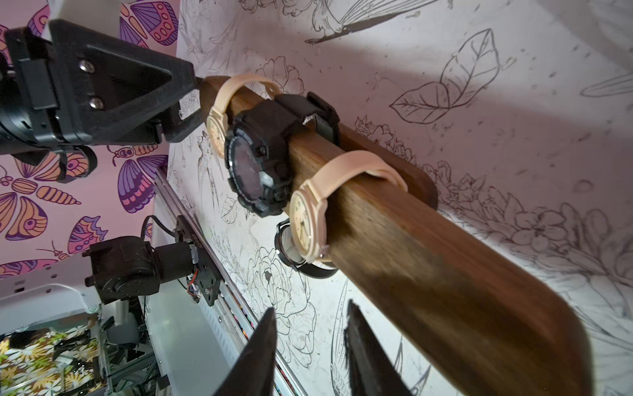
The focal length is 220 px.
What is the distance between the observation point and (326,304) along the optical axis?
0.751ft

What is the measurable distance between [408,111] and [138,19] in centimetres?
60.9

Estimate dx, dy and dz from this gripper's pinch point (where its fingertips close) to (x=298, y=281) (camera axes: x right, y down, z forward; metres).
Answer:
(-0.015, 0.043, 0.161)

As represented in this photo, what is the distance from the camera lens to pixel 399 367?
0.592 feet

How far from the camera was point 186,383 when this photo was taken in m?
0.547

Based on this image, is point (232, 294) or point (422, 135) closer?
point (422, 135)

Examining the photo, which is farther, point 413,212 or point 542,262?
point 542,262

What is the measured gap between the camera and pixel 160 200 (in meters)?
0.613

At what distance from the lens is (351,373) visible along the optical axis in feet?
0.287

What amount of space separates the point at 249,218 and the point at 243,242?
41 millimetres

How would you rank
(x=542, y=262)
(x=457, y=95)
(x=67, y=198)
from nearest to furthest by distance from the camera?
(x=542, y=262) → (x=457, y=95) → (x=67, y=198)

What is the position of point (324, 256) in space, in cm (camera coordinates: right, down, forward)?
(0.7, 3.1, 11.8)

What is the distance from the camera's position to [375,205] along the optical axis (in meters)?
0.092

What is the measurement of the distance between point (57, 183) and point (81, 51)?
0.560 meters

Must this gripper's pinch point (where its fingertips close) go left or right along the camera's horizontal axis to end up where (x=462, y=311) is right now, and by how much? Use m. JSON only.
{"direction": "right", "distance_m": 0.050}

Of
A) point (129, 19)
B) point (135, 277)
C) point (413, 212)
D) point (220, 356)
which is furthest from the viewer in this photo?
point (129, 19)

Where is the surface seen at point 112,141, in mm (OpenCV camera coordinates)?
(-142, -35, 159)

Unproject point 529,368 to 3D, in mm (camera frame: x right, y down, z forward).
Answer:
(62, 46, 63)

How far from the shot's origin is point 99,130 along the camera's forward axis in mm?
145

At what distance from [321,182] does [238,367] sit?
6.8cm

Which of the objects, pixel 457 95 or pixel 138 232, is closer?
pixel 457 95

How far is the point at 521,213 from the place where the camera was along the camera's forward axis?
12.6cm

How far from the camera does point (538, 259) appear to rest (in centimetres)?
12.3

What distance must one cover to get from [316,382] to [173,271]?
303 mm

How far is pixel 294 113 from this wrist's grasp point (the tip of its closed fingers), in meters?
0.098

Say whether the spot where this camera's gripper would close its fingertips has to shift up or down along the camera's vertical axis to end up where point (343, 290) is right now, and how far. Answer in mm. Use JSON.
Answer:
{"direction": "down", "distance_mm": 36}

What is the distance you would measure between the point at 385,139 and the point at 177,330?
670 millimetres
